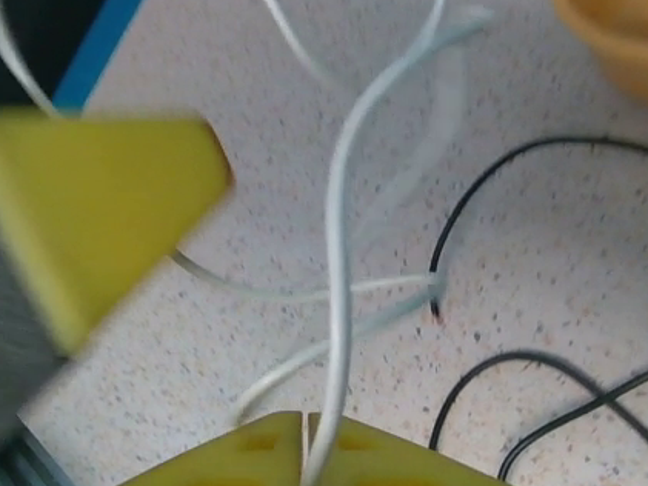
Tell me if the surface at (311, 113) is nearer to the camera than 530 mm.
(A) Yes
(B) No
A
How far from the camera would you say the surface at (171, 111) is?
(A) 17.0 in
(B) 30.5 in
A
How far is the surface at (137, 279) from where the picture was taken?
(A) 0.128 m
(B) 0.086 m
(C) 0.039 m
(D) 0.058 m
B
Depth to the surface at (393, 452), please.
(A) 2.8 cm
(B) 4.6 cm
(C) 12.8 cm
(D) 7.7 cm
D
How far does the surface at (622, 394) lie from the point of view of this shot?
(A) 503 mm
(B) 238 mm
B
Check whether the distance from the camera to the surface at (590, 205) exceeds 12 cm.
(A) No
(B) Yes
B
